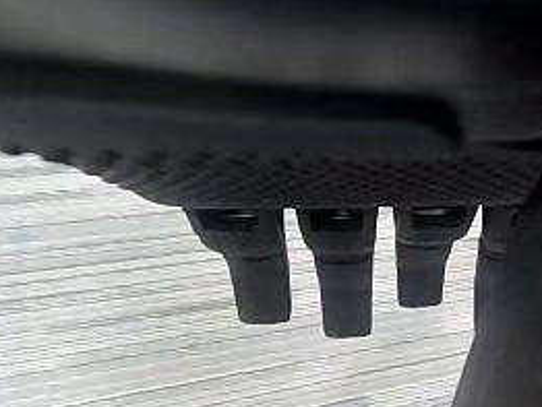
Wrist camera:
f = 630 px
> Which is nearest the camera out of pixel [65, 370] and pixel [201, 213]?
Pixel [201, 213]
> What is the Euclidean distance between pixel [503, 195] and pixel [201, 213]? Report lengths in m.
Around 0.059 metres
> Please report the distance between the lens and pixel [435, 40]. Report lengths in m.
Around 0.054 metres
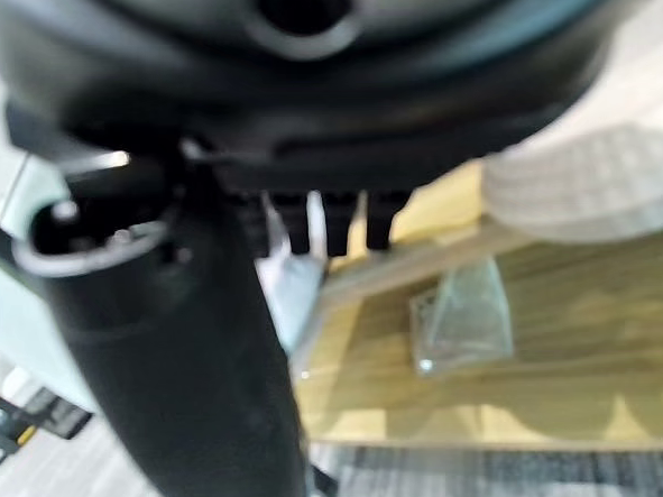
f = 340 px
> Which is nearest the camera out of pixel [401, 174] and pixel [631, 166]?
Pixel [401, 174]
> What is the Euclidean distance between pixel [632, 187] and pixel [631, 166]? Report lengths in m.
Around 0.007 metres
> Please report the distance between the lens and pixel [632, 187]. Report lengths in m.
Around 0.107 metres
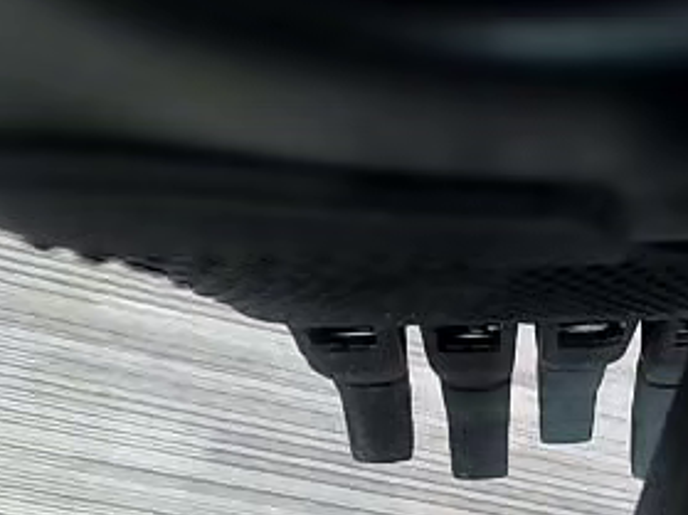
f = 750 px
> Which is nearest the camera out of pixel [314, 259] and pixel [679, 156]?
Pixel [679, 156]
> What is the Euclidean distance between pixel [363, 420] and pixel [679, 156]? Report lengths in m.
Around 0.118 metres
> Please report the distance between the lens and pixel [361, 422]. Report lengths in m.
Around 0.164 metres
